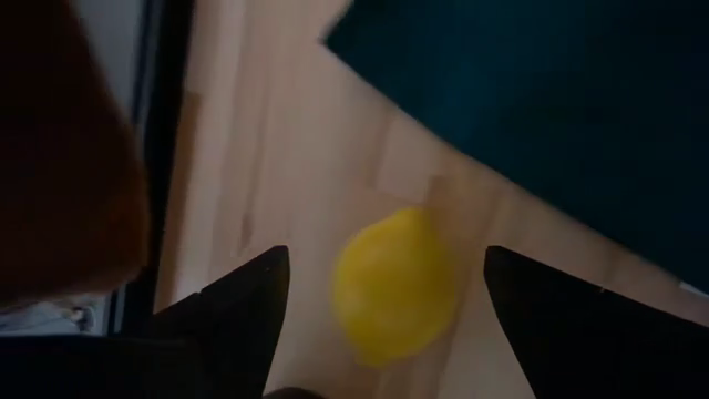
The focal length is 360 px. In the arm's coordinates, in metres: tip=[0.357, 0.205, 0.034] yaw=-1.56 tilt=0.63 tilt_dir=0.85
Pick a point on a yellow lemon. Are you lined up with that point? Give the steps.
Yellow lemon: pixel (394, 282)
Spot straight below the gripper: (400, 263)
Gap right in the picture ≈ -0.002 m
Gap up in the picture ≈ -0.007 m
Picture right, in the arm's axes = (cos(yaw), sin(yaw)) = (cos(-1.56), sin(-1.56)) = (0.011, -1.000)
Picture up, in the arm's axes = (-sin(yaw), cos(yaw)) = (1.000, 0.011)
Move = gap right × picture right + gap up × picture up = -0.002 × (0.011, -1.000) + (-0.007) × (1.000, 0.011) = (-0.007, 0.002) m
Goal = tip + move = (0.357, 0.205) + (-0.007, 0.002) = (0.350, 0.207) m
Distance to move = √((-0.007)² + 0.002²) = 0.007 m
Lined up (within 0.02 m)? 0.007 < 0.02, so yes
